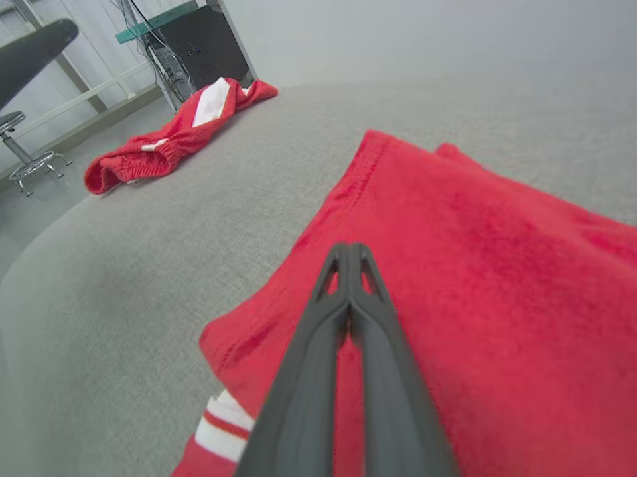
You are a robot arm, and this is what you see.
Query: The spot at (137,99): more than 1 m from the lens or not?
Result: yes
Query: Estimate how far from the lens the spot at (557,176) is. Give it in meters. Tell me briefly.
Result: Relative to the camera, the spot at (557,176) sits at a depth of 0.165 m.
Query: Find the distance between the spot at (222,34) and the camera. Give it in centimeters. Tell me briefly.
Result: Seen from the camera, the spot at (222,34) lies at a depth of 205.8 cm.
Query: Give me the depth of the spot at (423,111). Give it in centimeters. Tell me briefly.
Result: The distance between the lens and the spot at (423,111) is 28.1 cm.
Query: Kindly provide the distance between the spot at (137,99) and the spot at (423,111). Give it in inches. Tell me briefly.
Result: As the crow flies, the spot at (137,99) to the spot at (423,111) is 116.8 in.
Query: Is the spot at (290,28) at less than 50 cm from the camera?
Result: no
